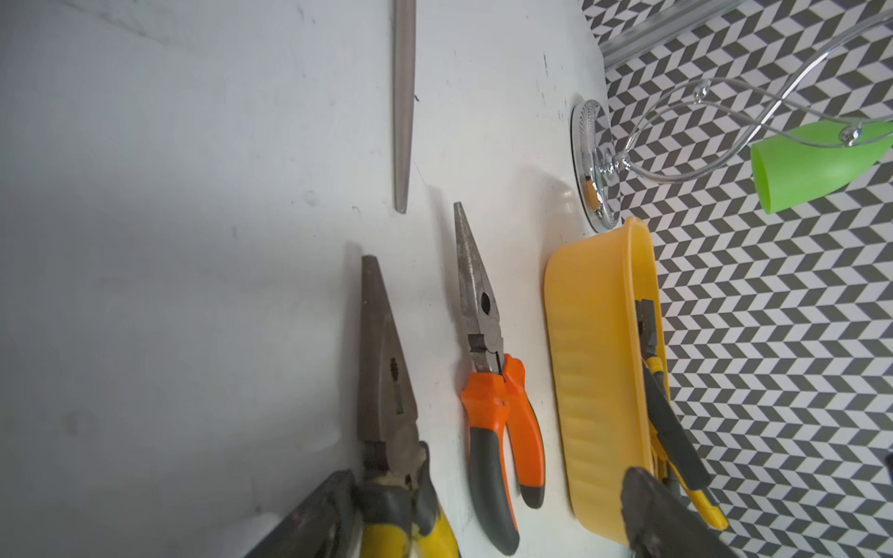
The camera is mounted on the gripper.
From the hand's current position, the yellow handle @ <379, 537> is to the left.
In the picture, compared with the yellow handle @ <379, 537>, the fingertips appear higher.
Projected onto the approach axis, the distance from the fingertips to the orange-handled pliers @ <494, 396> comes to 5 cm.
